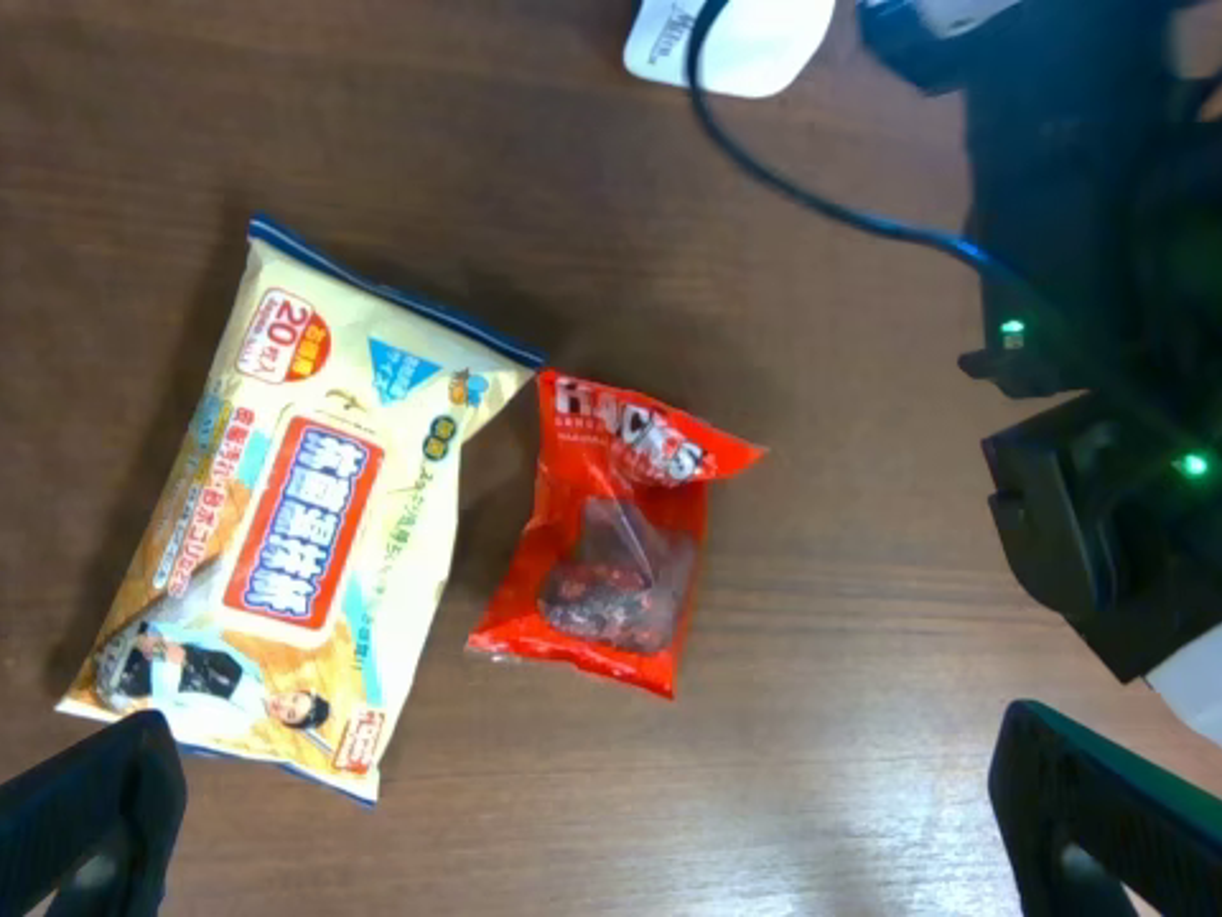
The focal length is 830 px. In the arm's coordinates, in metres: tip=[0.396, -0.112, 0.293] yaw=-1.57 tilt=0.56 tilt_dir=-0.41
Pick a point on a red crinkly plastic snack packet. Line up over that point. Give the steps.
Red crinkly plastic snack packet: pixel (594, 599)
Where the gripper would land: (436, 565)
Gap right in the image ≈ 0.066 m
Gap up in the image ≈ -0.014 m
Image right, in the arm's axes = (cos(yaw), sin(yaw)) = (cos(-1.57), sin(-1.57)) = (0.001, -1.000)
Image up, in the arm's axes = (-sin(yaw), cos(yaw)) = (1.000, 0.001)
Move = gap right · image right + gap up · image up = 0.066 · (0.001, -1.000) + (-0.014) · (1.000, 0.001) = (-0.014, -0.066) m
Target = tip + move = (0.396, -0.112) + (-0.014, -0.066) = (0.382, -0.178) m
Length of the move = √((-0.014)² + (-0.066)²) = 0.067 m
Lined up before moving (within 0.02 m)? 0.067 ≥ 0.02, so no
